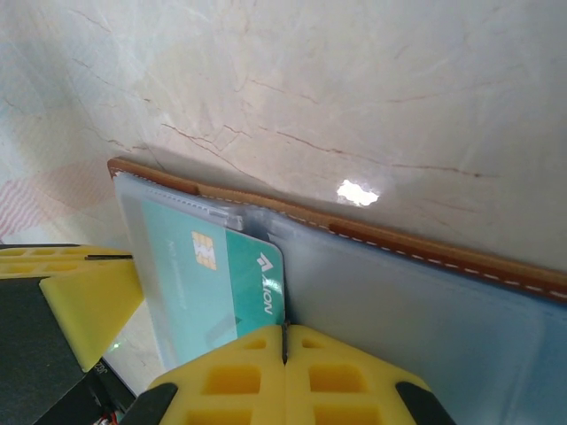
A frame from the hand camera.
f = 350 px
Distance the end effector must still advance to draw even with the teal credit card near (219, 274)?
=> 1.3cm.
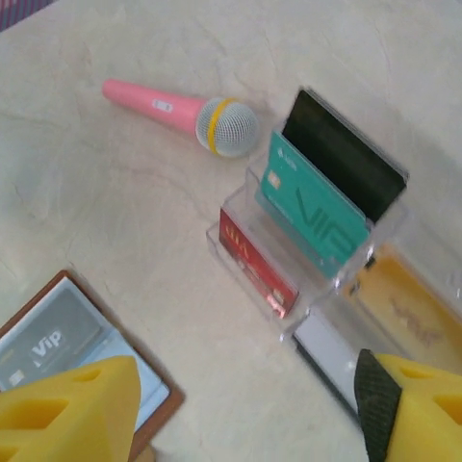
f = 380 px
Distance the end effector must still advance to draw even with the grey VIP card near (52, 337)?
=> 17.0cm.
